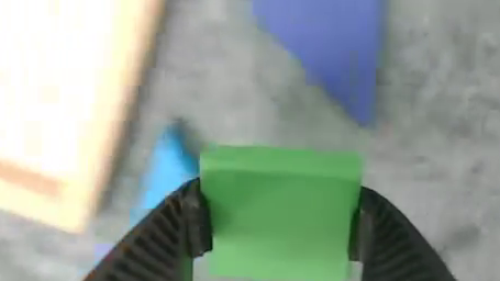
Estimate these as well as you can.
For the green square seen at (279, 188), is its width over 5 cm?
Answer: No
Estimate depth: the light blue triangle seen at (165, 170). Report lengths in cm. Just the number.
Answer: 14.3
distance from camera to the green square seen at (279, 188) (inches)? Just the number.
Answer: 4.6
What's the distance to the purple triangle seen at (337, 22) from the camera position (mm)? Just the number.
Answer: 127
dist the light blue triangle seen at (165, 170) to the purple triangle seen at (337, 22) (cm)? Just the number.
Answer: 6.5
